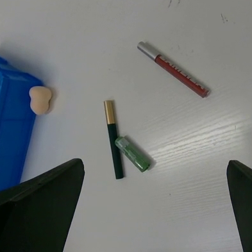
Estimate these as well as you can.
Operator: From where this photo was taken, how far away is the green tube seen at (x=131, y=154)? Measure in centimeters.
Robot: 39 cm
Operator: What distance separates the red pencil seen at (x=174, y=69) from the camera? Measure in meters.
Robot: 0.35 m
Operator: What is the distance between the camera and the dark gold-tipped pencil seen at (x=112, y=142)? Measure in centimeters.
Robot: 41 cm
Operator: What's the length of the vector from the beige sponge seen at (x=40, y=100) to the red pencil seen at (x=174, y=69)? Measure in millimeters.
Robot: 279 mm
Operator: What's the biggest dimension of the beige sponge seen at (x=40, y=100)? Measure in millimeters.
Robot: 57 mm
